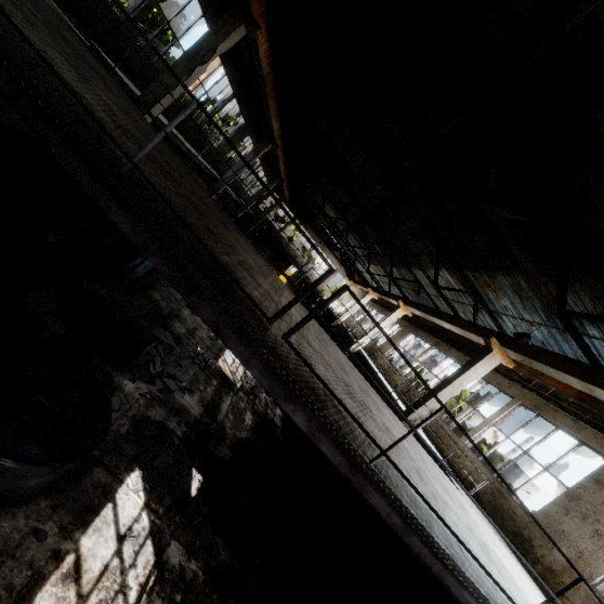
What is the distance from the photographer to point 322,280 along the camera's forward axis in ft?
7.38

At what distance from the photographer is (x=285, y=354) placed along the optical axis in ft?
8.52

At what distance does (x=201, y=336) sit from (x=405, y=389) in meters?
11.7

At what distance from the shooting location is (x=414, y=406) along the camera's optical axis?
11365mm

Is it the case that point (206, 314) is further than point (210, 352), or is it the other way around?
point (210, 352)

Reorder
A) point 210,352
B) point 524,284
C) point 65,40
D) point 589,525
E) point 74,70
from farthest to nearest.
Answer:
point 210,352, point 524,284, point 589,525, point 65,40, point 74,70

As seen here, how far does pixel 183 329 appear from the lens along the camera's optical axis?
1204 centimetres

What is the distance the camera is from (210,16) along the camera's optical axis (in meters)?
13.2

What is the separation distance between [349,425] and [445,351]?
18.4 m

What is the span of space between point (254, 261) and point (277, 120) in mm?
14542

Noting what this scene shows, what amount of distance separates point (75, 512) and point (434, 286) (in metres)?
13.6

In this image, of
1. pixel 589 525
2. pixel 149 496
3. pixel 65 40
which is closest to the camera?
pixel 65 40

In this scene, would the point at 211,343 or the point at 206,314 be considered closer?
the point at 206,314

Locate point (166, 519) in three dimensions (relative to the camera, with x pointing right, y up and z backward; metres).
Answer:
(-2.35, -3.76, -5.87)

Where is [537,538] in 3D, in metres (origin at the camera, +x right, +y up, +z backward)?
(5.98, -6.02, -8.50)

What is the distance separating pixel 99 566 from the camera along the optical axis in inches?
176

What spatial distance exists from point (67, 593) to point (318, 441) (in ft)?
13.3

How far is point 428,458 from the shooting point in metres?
6.96

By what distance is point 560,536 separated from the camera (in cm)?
821

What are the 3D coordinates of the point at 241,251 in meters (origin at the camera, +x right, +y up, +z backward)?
(-0.83, 0.69, -4.85)

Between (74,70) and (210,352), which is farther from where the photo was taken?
(210,352)

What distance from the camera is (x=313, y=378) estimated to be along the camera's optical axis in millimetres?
2857

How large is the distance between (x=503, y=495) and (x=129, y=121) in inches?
502
